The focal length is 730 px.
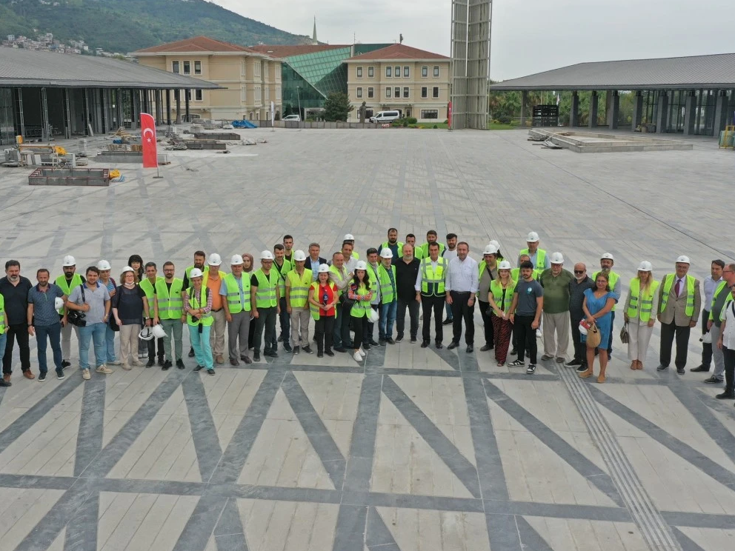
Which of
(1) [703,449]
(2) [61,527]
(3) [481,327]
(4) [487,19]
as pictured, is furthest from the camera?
(4) [487,19]

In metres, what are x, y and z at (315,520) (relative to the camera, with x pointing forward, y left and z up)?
(7.12, 0.50, -2.37)

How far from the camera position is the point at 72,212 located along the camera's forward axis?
2360 cm

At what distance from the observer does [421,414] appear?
9432 mm

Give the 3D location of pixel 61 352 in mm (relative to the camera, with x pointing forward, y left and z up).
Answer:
(10710, 4429, -1109)

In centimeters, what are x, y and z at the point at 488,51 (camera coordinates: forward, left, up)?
(7305, -1216, 2249)

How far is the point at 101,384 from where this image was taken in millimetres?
10401

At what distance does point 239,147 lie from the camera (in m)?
49.7

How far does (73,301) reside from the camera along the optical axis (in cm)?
1045

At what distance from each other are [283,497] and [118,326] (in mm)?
4517

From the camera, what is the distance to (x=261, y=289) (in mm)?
11027

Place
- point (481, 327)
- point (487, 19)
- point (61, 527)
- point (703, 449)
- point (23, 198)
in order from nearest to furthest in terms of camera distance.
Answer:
1. point (61, 527)
2. point (703, 449)
3. point (481, 327)
4. point (23, 198)
5. point (487, 19)

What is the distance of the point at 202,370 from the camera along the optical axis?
429 inches

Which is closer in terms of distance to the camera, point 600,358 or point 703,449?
point 703,449

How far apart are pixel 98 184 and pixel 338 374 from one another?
22.2 meters

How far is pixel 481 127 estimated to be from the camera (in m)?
75.2

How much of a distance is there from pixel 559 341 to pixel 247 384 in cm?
478

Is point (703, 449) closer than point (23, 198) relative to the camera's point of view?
Yes

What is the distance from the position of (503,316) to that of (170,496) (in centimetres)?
543

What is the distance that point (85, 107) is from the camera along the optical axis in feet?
179

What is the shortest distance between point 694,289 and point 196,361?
7.38 metres

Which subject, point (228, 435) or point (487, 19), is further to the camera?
point (487, 19)

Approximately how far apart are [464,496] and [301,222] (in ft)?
49.9
